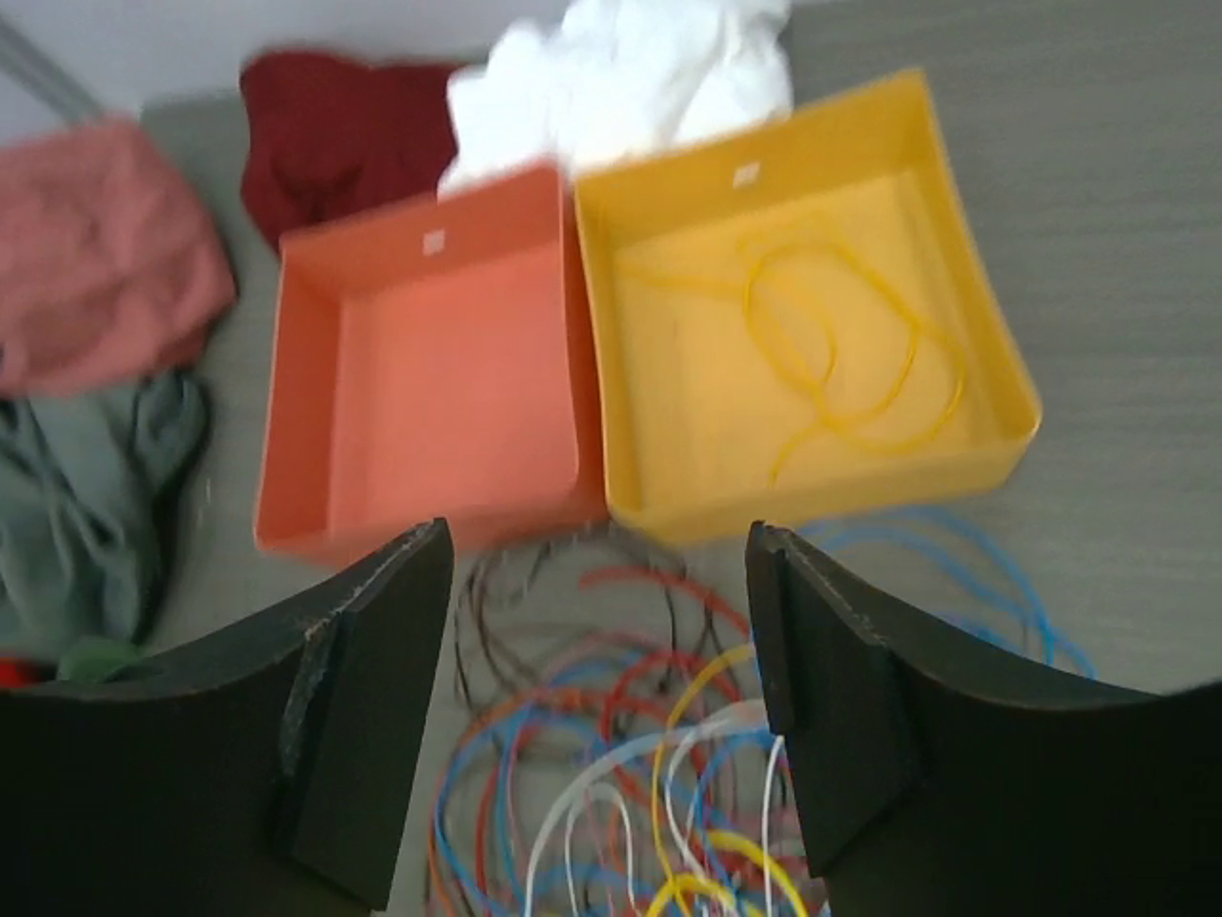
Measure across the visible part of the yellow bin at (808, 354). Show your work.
True size ≈ 20.3 cm
Opposite edges: (721, 139), (843, 512)
Apparent size = √((843 - 721)² + (512 - 139)²) = 392 px
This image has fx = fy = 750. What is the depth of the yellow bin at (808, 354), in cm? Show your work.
Depth = focal length · true size / apparent size = 750 · 20.3 / 392 = 38.8 cm
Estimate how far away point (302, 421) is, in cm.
44.1
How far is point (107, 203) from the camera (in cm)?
50.8
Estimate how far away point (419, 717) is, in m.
0.127
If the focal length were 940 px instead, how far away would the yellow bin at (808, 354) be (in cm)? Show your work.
Depth = focal length · true size / apparent size = 940 · 20.3 / 392 = 48.7 cm
